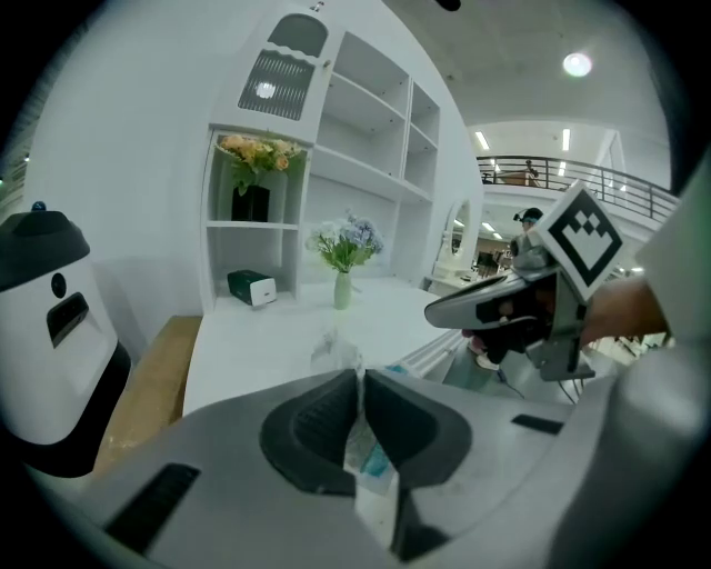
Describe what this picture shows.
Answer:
A gripper with black fingers holds something clear and crumpled over a white desk with built-in shelves and flowers, with a second gripper device on the right and a railed balcony in the background.
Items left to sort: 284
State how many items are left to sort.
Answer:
284 items
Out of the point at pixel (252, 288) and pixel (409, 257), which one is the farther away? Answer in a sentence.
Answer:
The farther one is pixel (409, 257).
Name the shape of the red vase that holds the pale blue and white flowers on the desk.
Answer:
The vase is pale green, not red; it's a slim upright shape.
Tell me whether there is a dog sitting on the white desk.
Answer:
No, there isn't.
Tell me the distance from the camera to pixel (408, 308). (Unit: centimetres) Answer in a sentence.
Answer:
The depth is 63.4 cm.
